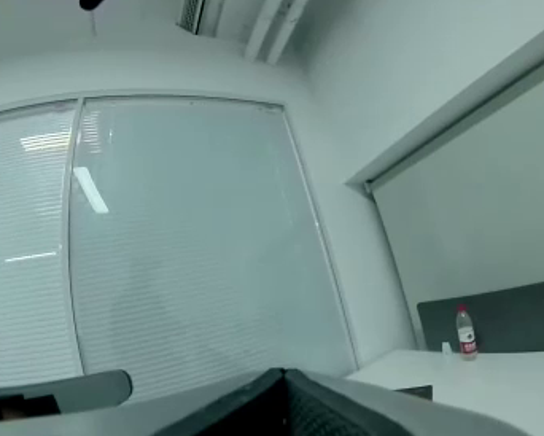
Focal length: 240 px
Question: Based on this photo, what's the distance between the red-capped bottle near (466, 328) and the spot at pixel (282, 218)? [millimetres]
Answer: 946 millimetres

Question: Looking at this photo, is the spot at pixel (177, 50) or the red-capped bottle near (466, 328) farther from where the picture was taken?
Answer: the spot at pixel (177, 50)

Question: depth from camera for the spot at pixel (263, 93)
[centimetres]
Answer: 149.3 centimetres

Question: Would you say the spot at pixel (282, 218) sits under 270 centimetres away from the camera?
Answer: yes

